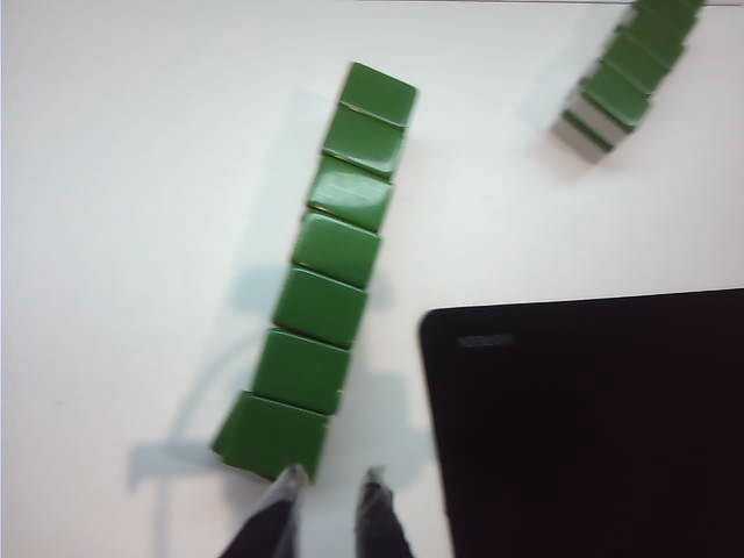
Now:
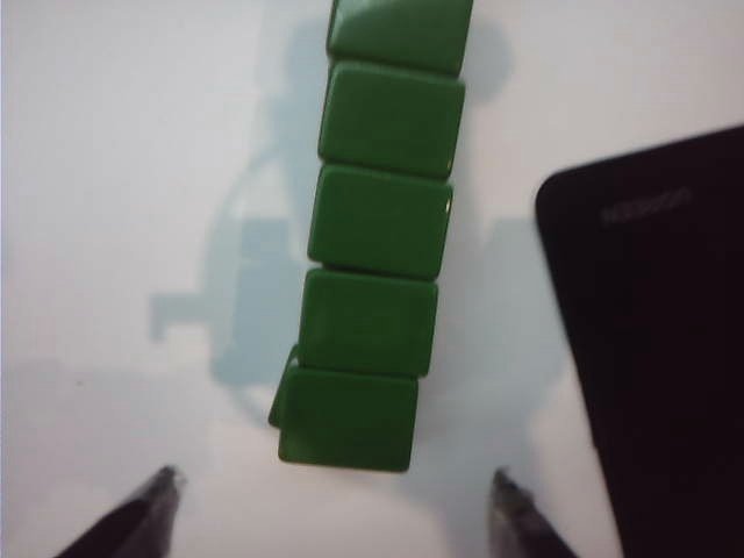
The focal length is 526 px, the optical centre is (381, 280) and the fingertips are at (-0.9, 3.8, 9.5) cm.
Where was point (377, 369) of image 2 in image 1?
[301, 402]
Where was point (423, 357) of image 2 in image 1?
[333, 400]
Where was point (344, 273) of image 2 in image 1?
[292, 334]
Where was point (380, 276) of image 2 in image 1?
[314, 340]
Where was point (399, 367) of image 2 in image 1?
[316, 404]
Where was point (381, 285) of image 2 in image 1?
[314, 346]
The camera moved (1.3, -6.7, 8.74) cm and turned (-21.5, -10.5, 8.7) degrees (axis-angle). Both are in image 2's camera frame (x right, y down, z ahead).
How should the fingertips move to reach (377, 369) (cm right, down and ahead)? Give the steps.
Same point in image 1: (301, 402)
Lens distortion: small
Corrected for the turn = (301, 402) rotated by (21.5, 10.5, -8.7) degrees = (403, 205)
Parallax in y = 205 - 369 = -164 px
Pixels from centre = 205 - 280 = -75 px
Depth = (focal length · move down - pixels from centre · move ahead) / parallax = (526 · (-6.7) - (-75) · 8.74) / (-164) = (-3524.2 - (-655.5)) / (-164) = -2868.7 / (-164) = 17.5 cm
Right of the camera = (x - centre x) · depth / focal length = (377 - 381) · 17.5 / 526 = -0.1 cm
Down from the camera = (y - centre y) · depth / focal length = (369 - 280) · 17.5 / 526 = 3.0 cm
Offset = (right, down, depth) - fingertips = (-0.1, 3.0, 17.5) - (-0.9, 3.8, 9.5) = (0.8, -0.8, 8.0) cm
Would the fingertips close on that exact spot? no
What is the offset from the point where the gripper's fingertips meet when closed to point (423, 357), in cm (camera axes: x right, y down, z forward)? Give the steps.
Same point in image 1: (333, 400)
Lens distortion: small
Corrected for the turn = (333, 400) rotated by (21.5, 10.5, -8.7) degrees = (434, 199)
Parallax in y = 199 - 357 = -158 px
Pixels from centre = 199 - 280 = -81 px
Depth = (focal length · move down - pixels from centre · move ahead) / parallax = (526 · (-6.7) - (-81) · 8.74) / (-158) = (-3524.2 - (-707.94)) / (-158) = -2816.26 / (-158) = 17.8 cm
Right of the camera = (x - centre x) · depth / focal length = (423 - 381) · 17.8 / 526 = 1.4 cm
Down from the camera = (y - centre y) · depth / focal length = (357 - 280) · 17.8 / 526 = 2.6 cm
Offset = (right, down, depth) - fingertips = (1.4, 2.6, 17.8) - (-0.9, 3.8, 9.5) = (2.3, -1.2, 8.3) cm
Would the fingertips close on that exact spot? no
